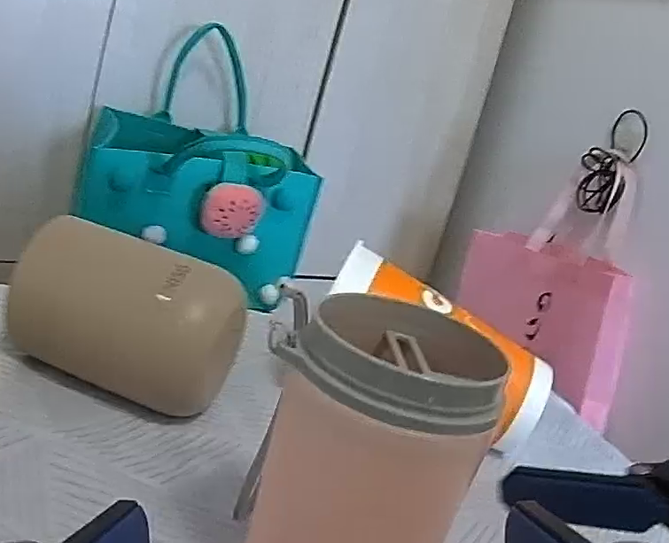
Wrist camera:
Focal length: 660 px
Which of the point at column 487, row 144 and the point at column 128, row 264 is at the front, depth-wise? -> The point at column 128, row 264
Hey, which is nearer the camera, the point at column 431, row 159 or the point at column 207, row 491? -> The point at column 207, row 491
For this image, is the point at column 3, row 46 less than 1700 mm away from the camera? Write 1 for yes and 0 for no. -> 1
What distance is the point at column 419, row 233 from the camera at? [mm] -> 1269 mm
